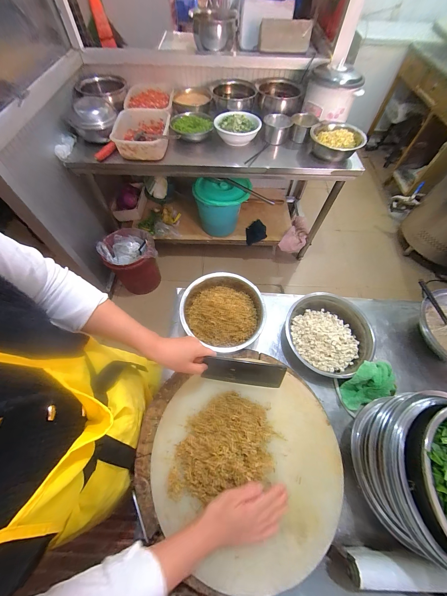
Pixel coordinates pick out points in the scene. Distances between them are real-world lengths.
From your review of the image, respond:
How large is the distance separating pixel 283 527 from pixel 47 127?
67.17 inches

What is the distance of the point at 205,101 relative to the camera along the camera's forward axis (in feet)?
4.466

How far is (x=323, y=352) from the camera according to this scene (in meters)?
0.622

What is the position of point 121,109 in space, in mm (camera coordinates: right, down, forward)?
(-552, -1017, 1207)

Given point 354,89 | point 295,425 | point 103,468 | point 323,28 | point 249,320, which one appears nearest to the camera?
point 103,468

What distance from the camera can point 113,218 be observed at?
5.355ft

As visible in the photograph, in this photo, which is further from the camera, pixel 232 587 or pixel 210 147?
pixel 210 147

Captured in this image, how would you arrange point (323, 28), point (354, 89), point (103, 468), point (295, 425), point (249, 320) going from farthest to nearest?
point (323, 28) > point (354, 89) > point (249, 320) > point (295, 425) > point (103, 468)

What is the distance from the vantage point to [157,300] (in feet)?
5.759

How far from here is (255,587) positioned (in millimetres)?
355

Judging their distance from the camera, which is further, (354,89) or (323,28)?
(323,28)

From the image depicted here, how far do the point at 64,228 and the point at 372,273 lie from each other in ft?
6.879

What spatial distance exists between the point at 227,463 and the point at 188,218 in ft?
5.470

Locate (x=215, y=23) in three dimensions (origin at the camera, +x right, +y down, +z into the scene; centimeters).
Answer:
(-4.0, -140.9, 114.9)

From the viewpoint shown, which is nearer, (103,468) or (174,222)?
(103,468)

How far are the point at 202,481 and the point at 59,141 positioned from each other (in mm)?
1530

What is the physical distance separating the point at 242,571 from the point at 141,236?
153.9cm

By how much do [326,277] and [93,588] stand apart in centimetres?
187.3

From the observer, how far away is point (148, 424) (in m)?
0.487

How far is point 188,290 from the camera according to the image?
0.619 meters

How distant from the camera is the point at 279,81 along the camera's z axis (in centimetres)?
139.8

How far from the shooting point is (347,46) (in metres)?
1.257

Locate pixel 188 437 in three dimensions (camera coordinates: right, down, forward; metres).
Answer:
(-0.071, 0.281, 0.452)
